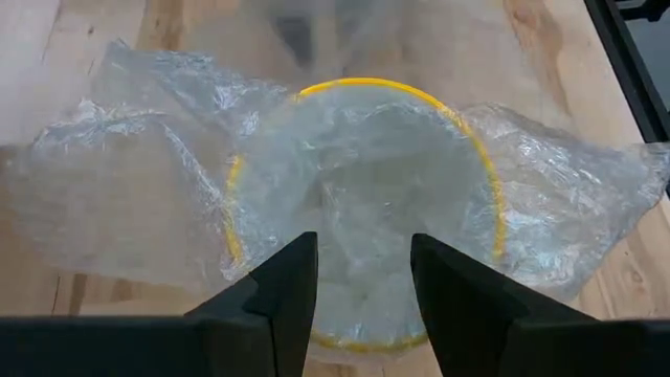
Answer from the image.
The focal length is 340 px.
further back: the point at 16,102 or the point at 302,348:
the point at 16,102
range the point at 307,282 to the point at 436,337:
0.04 m
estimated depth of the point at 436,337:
0.09 m
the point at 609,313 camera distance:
0.17 m
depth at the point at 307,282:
0.08 m
